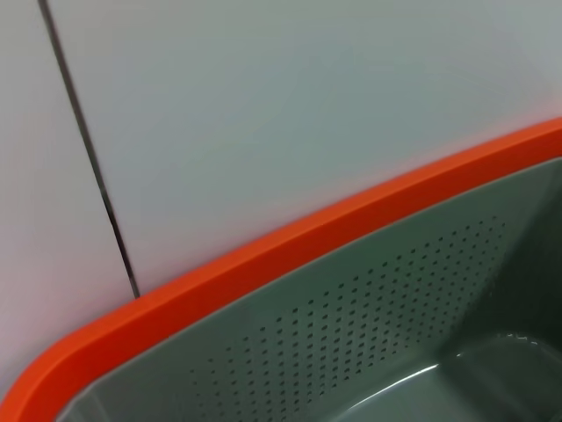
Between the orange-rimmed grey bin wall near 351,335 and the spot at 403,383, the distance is 0.10 m.
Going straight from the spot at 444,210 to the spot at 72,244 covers 0.19 m.
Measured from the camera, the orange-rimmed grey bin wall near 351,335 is 0.33 m away.
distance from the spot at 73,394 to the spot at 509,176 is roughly 0.26 m
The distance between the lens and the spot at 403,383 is 0.40 m.
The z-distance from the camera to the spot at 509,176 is 0.31 m.
